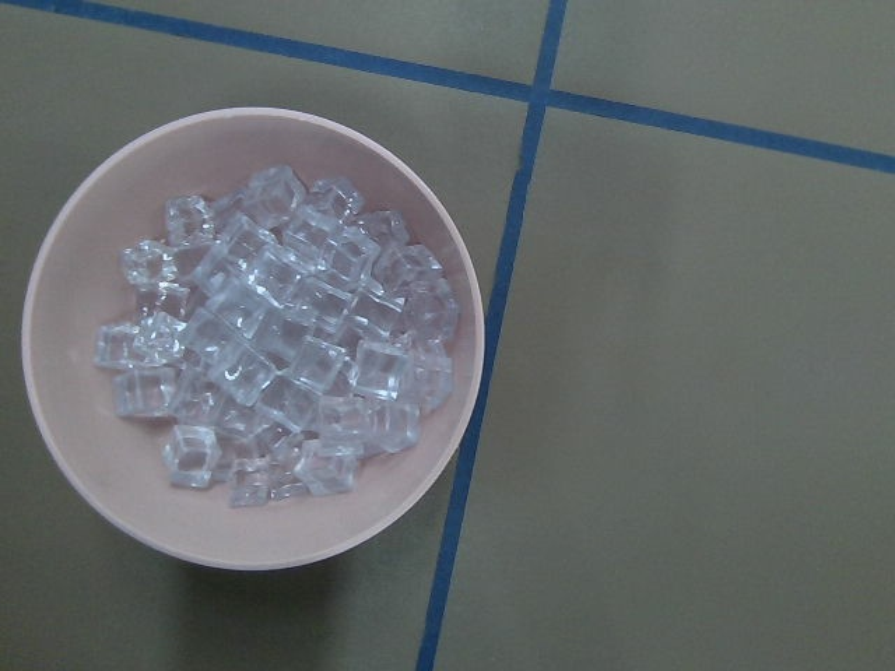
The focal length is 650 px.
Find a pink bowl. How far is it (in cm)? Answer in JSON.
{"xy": [206, 153], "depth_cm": 30.4}
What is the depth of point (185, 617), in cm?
37.6
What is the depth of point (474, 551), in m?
0.38
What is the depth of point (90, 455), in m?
0.30
